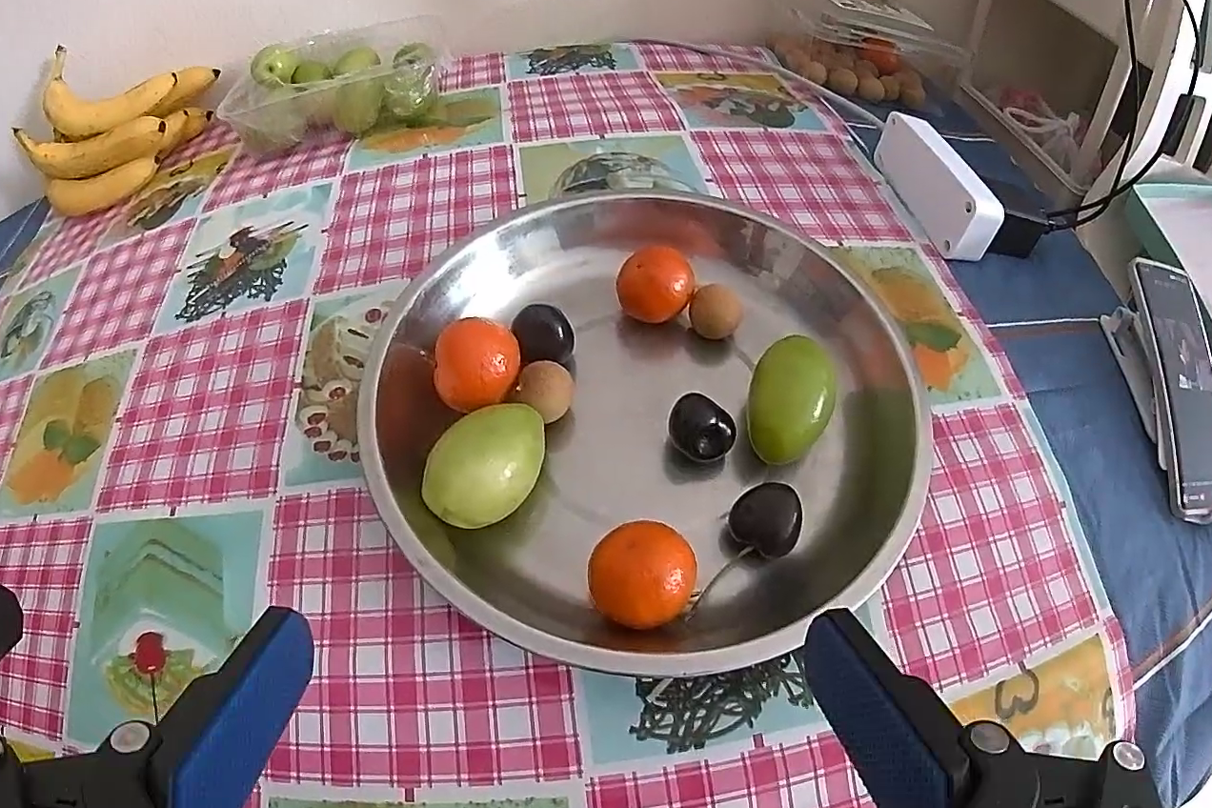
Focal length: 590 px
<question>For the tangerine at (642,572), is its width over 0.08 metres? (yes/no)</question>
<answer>No</answer>
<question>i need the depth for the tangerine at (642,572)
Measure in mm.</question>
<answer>Approx. 183 millimetres</answer>
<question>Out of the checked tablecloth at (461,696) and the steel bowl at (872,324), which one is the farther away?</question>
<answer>The steel bowl</answer>
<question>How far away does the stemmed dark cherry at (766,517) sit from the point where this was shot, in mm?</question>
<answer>Approx. 202 millimetres</answer>
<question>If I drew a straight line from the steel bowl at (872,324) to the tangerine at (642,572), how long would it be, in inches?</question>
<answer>Approx. 6.2 inches</answer>
